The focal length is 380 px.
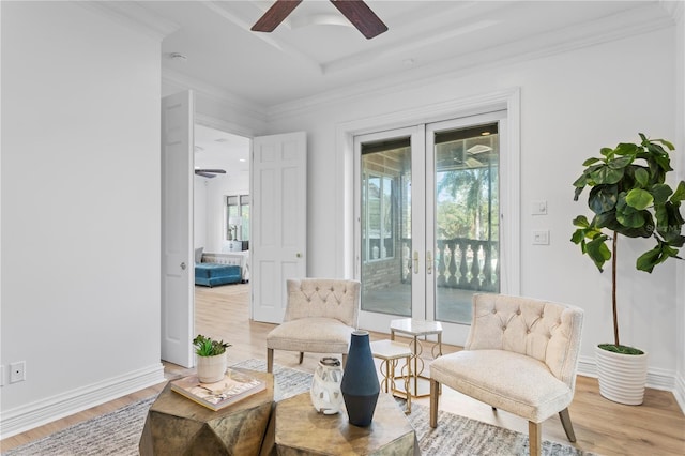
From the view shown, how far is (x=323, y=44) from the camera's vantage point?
11.5 ft

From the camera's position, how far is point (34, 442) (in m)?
2.08

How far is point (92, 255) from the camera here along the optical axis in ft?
8.33

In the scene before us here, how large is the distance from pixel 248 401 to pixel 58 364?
4.97 feet

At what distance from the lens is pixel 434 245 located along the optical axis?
3.91m

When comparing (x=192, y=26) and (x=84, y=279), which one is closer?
(x=84, y=279)

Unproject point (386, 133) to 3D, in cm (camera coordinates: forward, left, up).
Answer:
(421, -49, 104)

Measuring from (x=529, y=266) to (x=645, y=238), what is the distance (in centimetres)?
83

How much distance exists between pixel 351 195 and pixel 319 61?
1.45 metres

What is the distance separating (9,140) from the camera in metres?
2.16

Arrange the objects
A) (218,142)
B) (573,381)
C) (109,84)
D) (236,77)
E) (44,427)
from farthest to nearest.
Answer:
(218,142), (236,77), (109,84), (44,427), (573,381)

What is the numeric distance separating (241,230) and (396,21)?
769 centimetres

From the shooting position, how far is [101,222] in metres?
2.59

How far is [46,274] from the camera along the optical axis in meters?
2.31

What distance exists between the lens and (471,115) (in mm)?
3689

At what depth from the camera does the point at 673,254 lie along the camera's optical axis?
239cm

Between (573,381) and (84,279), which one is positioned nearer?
(573,381)

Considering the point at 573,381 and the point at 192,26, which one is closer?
the point at 573,381

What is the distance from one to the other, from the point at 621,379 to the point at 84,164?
3785mm

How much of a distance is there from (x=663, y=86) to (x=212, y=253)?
9.25 m

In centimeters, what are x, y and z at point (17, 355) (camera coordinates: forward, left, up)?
(220, 186, -73)

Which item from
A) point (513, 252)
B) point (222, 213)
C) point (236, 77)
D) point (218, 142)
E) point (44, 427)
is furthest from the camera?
point (222, 213)

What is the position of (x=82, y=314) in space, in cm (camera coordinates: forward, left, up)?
(249, 168, -56)
